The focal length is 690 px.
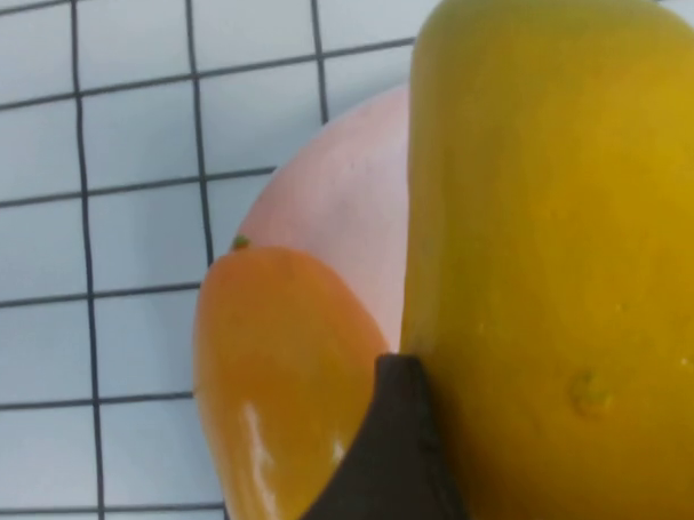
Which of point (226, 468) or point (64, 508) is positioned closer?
point (226, 468)

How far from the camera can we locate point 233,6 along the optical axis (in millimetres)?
265

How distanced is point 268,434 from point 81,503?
0.396 feet

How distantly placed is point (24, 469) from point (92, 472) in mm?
29

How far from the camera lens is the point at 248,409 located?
0.180 meters

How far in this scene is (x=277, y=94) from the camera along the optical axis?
0.258 meters

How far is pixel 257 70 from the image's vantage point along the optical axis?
26.1cm

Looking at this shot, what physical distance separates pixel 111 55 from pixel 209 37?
0.136ft

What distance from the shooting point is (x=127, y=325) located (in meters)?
0.261

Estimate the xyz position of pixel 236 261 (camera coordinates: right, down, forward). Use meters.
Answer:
(-0.032, 0.000, 0.202)

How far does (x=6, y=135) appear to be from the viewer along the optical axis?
281 mm

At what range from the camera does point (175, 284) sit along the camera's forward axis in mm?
259

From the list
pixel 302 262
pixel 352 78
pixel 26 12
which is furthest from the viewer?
pixel 26 12

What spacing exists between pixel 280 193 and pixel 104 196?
3.09 inches

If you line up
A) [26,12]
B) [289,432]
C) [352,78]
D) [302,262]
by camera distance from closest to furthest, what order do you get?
[289,432]
[302,262]
[352,78]
[26,12]

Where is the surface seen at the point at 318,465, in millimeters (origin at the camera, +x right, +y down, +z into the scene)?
(-7, 52, 176)

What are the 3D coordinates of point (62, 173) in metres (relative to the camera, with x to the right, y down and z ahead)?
(-0.112, -0.034, 0.274)

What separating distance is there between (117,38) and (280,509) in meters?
0.195

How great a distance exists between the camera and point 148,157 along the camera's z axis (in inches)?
10.49

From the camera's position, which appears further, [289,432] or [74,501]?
[74,501]

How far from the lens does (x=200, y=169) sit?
10.26 inches

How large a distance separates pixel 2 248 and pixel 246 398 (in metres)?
0.152

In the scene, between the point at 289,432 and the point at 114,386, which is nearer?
the point at 289,432
